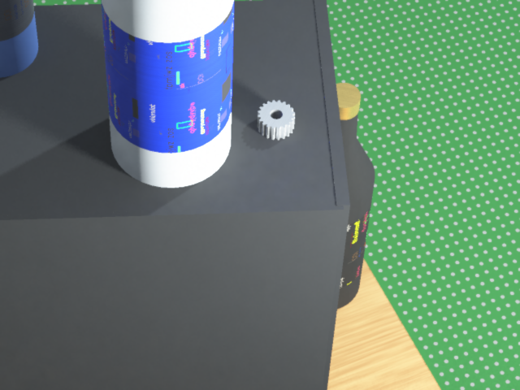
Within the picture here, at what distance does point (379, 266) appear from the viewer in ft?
9.36

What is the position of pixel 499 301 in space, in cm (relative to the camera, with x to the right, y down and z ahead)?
(41.4, 18.5, 281.5)

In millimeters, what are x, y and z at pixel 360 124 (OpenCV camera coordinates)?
(188, -131, 3043)

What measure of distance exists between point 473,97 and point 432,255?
382 millimetres

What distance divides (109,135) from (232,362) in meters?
0.24

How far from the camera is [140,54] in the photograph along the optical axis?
1.06m

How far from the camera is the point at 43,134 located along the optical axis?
47.19 inches

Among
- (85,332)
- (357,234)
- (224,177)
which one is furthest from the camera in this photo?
(357,234)

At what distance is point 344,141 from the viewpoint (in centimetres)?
150.3

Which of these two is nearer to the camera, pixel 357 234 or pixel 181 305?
pixel 181 305

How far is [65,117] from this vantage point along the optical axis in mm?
1209

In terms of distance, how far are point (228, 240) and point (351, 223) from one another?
40.2 centimetres

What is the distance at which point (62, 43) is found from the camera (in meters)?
1.25

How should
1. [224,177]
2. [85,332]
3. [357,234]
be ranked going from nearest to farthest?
1. [224,177]
2. [85,332]
3. [357,234]

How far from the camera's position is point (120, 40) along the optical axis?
41.89 inches

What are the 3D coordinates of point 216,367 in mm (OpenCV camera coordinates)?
(-36, 141, 1331)

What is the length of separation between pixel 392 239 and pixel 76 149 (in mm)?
1740

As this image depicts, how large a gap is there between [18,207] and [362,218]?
504mm

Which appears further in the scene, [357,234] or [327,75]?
[357,234]

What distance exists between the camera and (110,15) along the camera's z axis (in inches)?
41.60

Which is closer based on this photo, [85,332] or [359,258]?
[85,332]

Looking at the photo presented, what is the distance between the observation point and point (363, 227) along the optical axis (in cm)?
159.8

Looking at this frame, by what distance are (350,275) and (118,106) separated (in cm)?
57.8
